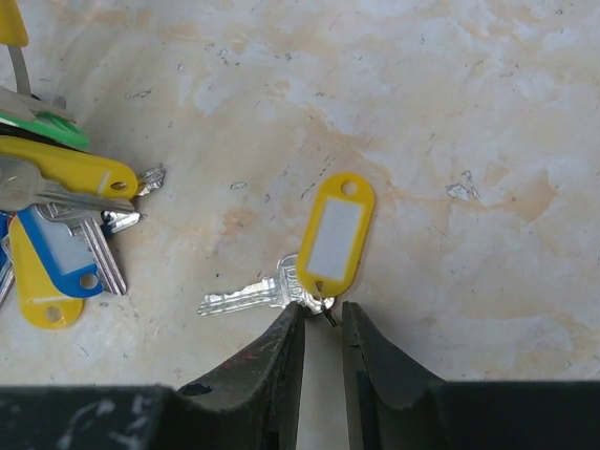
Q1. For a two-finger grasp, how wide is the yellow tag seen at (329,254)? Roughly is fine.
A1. Maybe 2 centimeters.

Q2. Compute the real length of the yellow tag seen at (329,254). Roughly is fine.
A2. Around 5 centimeters long.

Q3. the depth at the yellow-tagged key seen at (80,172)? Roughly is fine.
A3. It's 14 centimeters away.

